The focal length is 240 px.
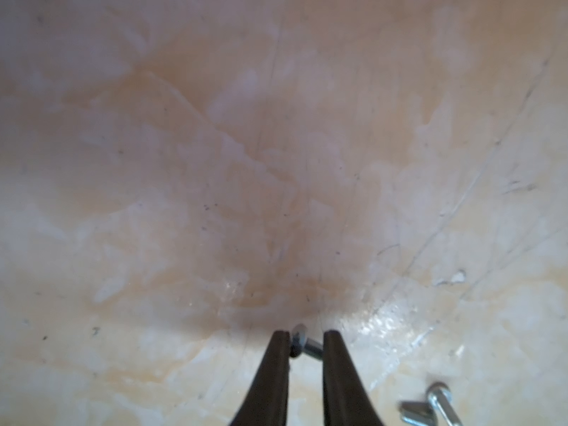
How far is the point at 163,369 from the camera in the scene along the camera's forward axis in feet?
0.393

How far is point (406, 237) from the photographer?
0.102 metres

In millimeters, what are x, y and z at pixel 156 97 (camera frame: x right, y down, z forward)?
(-51, -44, 101)

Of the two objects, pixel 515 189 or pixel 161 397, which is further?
pixel 161 397

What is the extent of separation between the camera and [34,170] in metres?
0.109

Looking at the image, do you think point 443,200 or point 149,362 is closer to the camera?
point 443,200

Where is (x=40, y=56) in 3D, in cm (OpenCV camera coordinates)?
(-9.5, -5.7, 10.1)

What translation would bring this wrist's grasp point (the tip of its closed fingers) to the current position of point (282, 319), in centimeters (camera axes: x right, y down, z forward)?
(-0.8, -0.3, 1.6)

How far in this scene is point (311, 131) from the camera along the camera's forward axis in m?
0.098

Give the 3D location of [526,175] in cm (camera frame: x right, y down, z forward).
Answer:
(10.5, -1.5, 9.4)

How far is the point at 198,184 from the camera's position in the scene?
0.105 m

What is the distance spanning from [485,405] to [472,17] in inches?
6.53

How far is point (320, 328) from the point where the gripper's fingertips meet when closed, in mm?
18

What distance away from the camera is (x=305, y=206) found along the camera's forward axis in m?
0.103

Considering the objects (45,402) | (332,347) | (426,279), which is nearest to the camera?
(332,347)

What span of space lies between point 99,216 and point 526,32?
7.46 inches

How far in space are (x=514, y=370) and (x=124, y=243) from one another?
19.1 cm

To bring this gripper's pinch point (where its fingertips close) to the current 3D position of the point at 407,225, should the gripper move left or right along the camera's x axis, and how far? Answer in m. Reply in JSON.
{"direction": "right", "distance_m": 0.046}

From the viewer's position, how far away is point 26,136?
0.107 metres

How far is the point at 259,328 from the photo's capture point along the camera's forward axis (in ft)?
0.372

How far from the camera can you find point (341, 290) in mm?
108

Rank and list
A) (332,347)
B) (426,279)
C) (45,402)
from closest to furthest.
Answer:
(332,347)
(426,279)
(45,402)

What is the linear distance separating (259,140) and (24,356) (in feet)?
0.478

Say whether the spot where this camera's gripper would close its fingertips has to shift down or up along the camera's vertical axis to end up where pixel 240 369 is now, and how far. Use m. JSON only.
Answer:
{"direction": "down", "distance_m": 0.021}

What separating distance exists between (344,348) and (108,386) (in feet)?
0.386

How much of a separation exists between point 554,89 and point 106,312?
214mm
